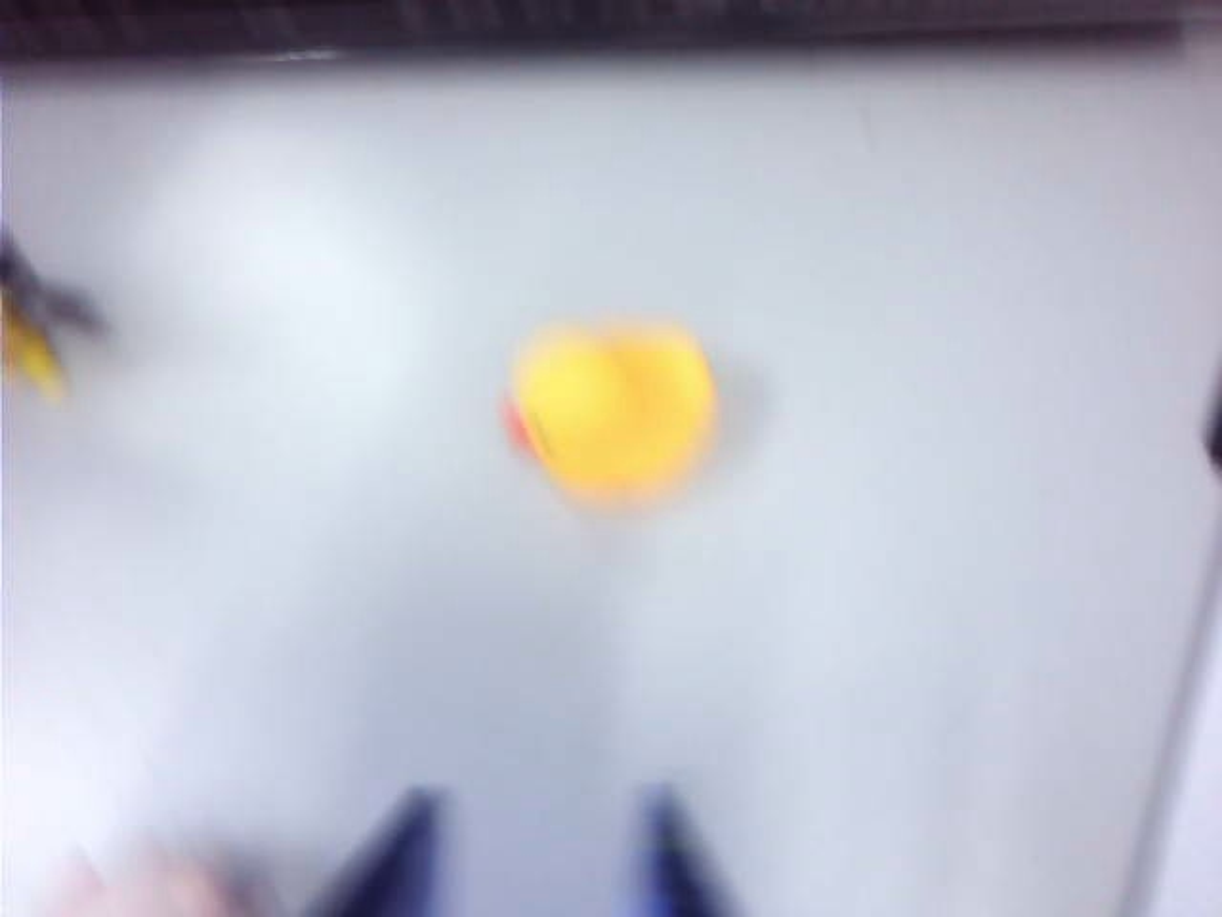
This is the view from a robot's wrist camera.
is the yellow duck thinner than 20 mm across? No.
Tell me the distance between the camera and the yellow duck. 200 mm.
